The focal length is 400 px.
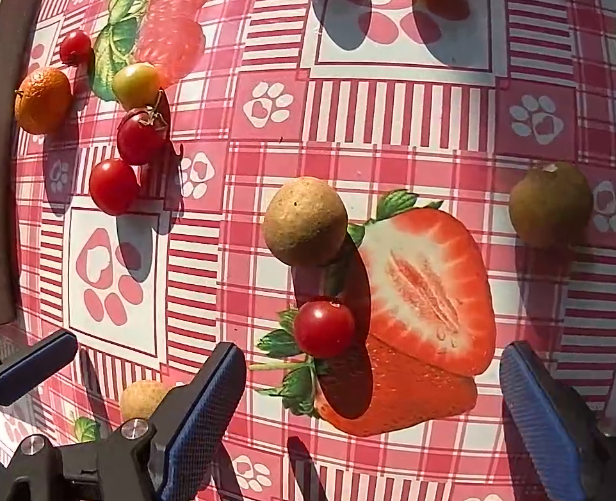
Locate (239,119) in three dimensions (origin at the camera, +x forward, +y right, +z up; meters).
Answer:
(0.144, -0.027, 0.049)

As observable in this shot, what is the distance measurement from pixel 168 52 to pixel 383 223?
0.412 ft

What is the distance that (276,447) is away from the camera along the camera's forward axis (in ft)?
0.471

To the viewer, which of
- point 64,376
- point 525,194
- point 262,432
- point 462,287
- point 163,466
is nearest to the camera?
point 163,466

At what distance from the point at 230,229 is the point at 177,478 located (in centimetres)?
9.2

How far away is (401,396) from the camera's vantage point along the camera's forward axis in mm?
128

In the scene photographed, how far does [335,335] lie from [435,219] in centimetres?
4.9

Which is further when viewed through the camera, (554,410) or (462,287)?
(462,287)

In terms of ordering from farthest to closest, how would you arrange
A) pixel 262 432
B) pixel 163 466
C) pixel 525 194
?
pixel 262 432, pixel 525 194, pixel 163 466

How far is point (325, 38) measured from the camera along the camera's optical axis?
0.134m

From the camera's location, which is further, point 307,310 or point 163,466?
point 307,310

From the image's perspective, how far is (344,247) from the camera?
0.133 meters

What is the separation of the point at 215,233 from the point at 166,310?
0.132 ft

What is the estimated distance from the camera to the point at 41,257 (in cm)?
18.7

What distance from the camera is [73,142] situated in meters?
0.177

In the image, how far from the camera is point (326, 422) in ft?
0.449

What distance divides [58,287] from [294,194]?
0.497 ft

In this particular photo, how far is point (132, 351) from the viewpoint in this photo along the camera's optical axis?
165 mm

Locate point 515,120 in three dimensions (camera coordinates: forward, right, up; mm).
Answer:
(114, 68, 44)

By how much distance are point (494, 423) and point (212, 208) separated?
13.0cm

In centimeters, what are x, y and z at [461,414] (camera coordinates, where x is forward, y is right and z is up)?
(12.1, 5.2, -5.8)

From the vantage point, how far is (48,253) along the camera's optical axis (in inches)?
7.25

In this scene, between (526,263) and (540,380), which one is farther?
(526,263)
